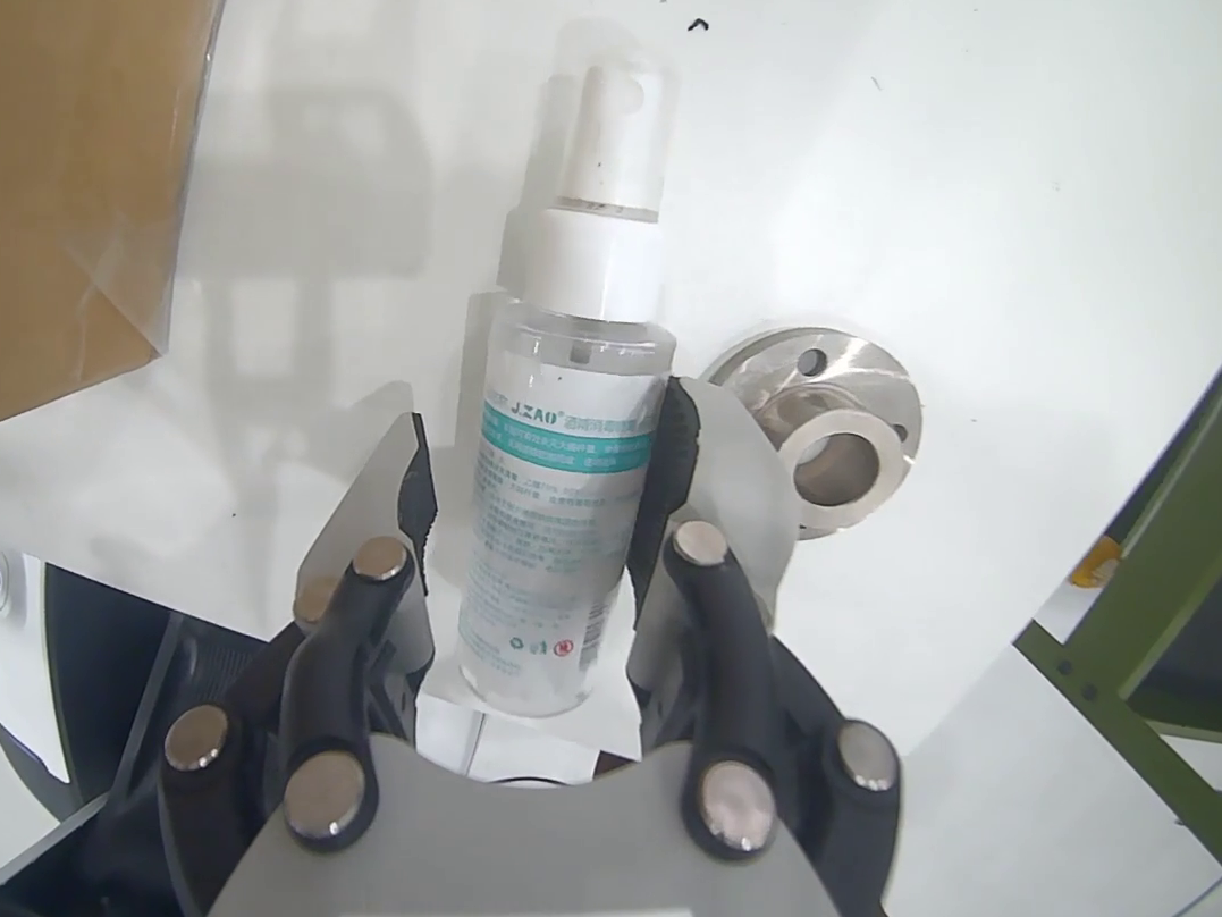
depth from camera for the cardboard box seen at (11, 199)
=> 3.3 in or so.
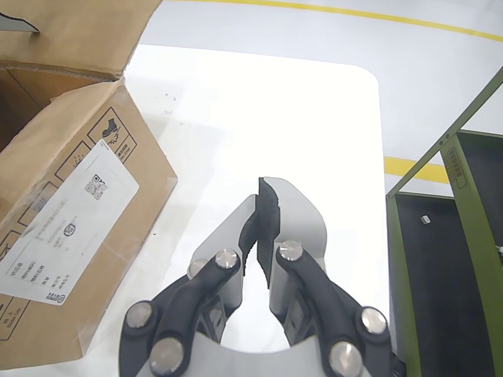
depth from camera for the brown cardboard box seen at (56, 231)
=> 7.0 in or so.
